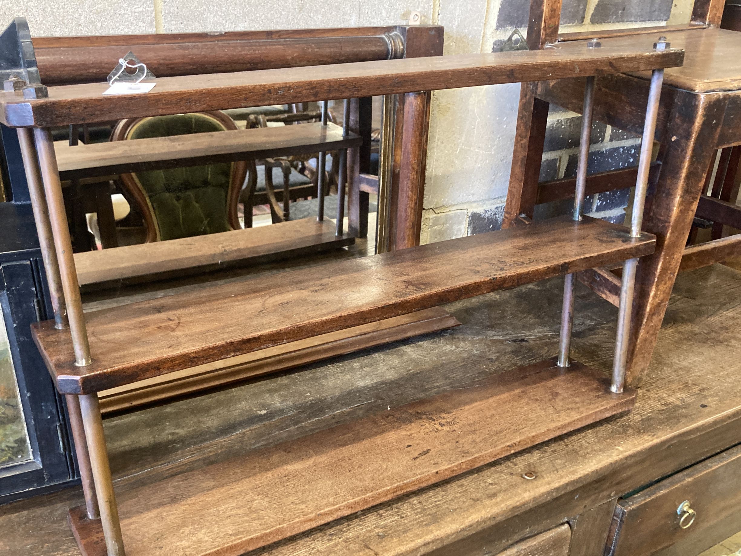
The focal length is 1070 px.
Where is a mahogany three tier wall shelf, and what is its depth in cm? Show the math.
Pixel: (320, 306)
Endpoints: (86, 431), (646, 165)
Apparent size = sqrt((646 - 86)^2 + (431 - 165)^2) = 620 px
Real size: about 73.3 cm
Depth = focal length * real size / apparent size = 1070 * 73.3 / 620 = 126.5 cm
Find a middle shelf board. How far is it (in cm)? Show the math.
Pixel: (324, 298)
Endpoints: (47, 362), (650, 235)
Apparent size = sqrt((650 - 47)^2 + (362 - 235)^2) = 616 px
Real size: about 72.4 cm
Depth = focal length * real size / apparent size = 1070 * 72.4 / 616 = 125.8 cm
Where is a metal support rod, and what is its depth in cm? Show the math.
Pixel: (636, 232)
Endpoints: (615, 392), (658, 69)
Apparent size = sqrt((658 - 615)^2 + (392 - 69)^2) = 326 px
Real size: about 43.6 cm
Depth = focal length * real size / apparent size = 1070 * 43.6 / 326 = 143.1 cm
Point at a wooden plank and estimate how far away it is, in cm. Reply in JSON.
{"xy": [315, 86], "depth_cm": 112.9}
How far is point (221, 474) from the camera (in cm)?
134.2
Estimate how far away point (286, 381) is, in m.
1.582
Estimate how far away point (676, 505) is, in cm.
157.1
